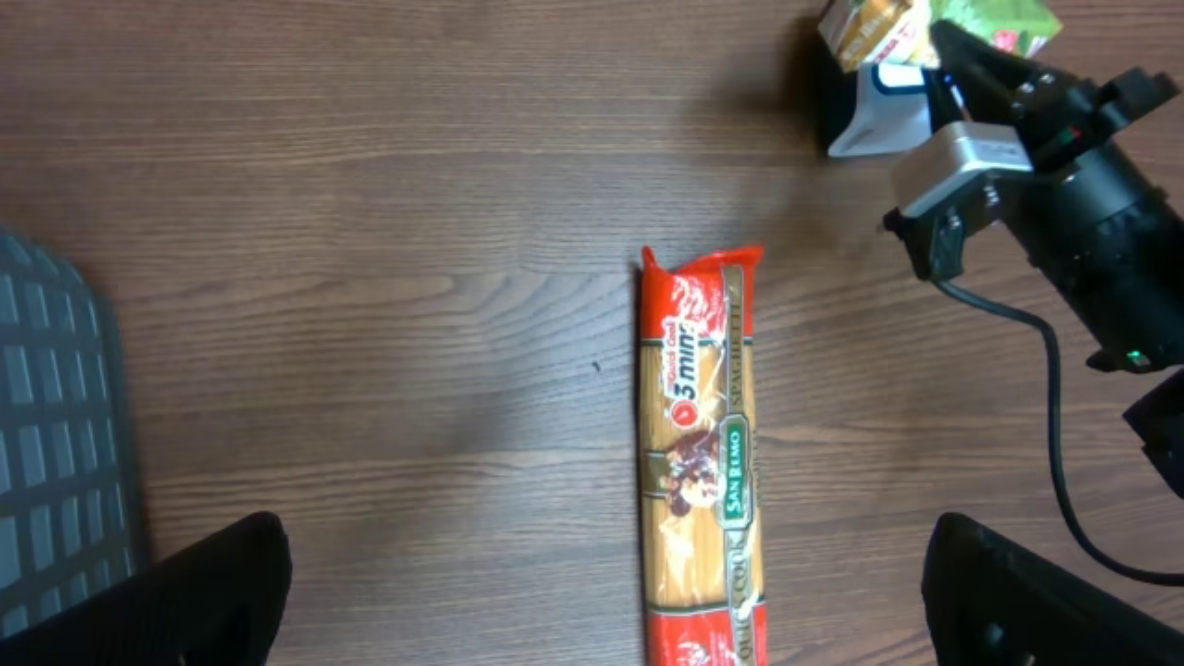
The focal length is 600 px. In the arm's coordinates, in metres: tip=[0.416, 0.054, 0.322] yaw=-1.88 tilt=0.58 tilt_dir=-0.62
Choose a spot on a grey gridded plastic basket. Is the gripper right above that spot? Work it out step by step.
Grey gridded plastic basket: at (71, 524)
Spot straight below the gripper: (500, 427)
Offset right in the image ≈ -0.206 m
Offset up in the image ≈ -0.039 m
Image right, in the arm's axes = (cos(yaw), sin(yaw)) = (cos(-1.88), sin(-1.88)) = (-0.304, -0.953)
Image up, in the arm's axes = (-sin(yaw), cos(yaw)) = (0.953, -0.304)
Move = offset right × image right + offset up × image up = -0.206 × (-0.304, -0.953) + (-0.039) × (0.953, -0.304) = (0.025, 0.208) m
New position = tip + move = (0.416, 0.054) + (0.025, 0.208) = (0.441, 0.262) m
Distance to move = √(0.025² + 0.208²) = 0.209 m
Lined up (within 0.02 m)? 0.209 ≥ 0.02, so no
